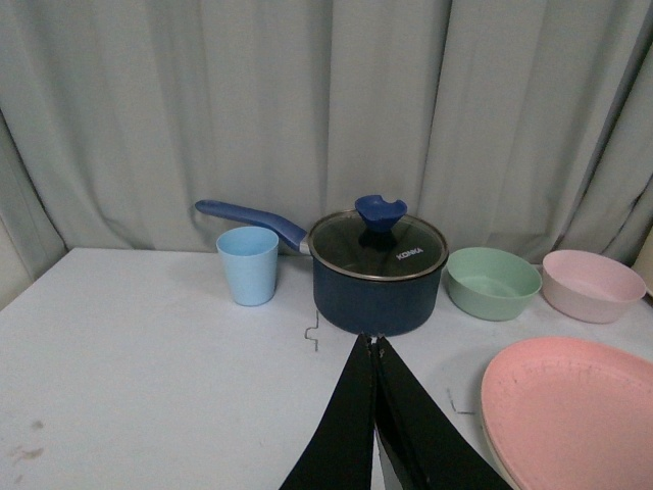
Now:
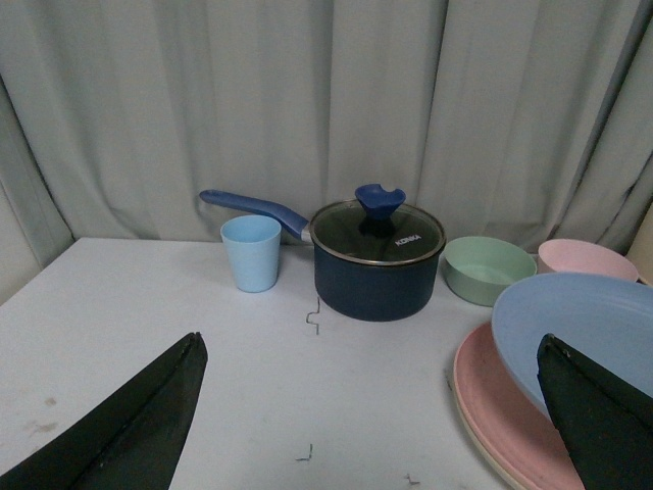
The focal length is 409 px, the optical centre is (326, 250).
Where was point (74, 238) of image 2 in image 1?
[67, 248]
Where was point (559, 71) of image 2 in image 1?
[565, 79]
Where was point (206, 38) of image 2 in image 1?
[201, 45]
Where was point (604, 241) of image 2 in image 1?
[610, 251]
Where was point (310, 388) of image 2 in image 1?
[309, 409]
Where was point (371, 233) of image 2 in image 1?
[372, 246]
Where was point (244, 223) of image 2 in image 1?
[241, 234]
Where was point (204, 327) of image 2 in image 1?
[199, 343]
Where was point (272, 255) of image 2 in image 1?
[270, 268]
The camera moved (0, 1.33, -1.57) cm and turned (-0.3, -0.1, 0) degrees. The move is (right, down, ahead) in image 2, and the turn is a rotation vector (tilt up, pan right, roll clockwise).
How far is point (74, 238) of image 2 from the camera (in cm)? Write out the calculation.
In image 1: (67, 248)
Lens distortion: small
Corrected for the turn = (67, 248) rotated by (0.3, 0.1, 0) degrees = (68, 246)
Parallax in y = 246 - 238 = 8 px, too small to triangulate
Depth by eye ≈ 66.5 cm
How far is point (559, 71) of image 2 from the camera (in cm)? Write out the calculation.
In image 1: (565, 79)
Lens distortion: small
Corrected for the turn = (565, 79) rotated by (0.3, 0.1, 0) degrees = (566, 76)
Parallax in x = 566 - 559 = 7 px, too small to triangulate
Depth by eye ≈ 48.5 cm
